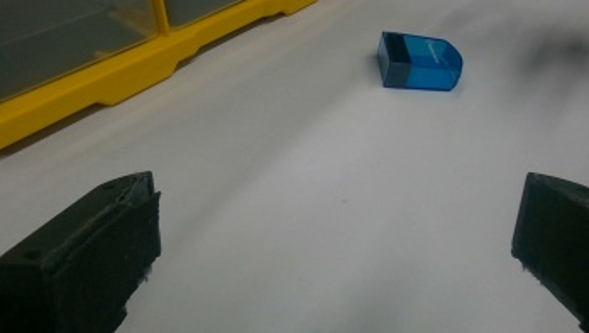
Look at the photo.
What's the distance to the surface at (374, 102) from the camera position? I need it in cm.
Roughly 26.1 cm.

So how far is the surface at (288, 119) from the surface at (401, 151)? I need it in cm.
Roughly 7.6 cm.

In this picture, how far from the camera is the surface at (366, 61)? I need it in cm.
Roughly 29.9 cm.

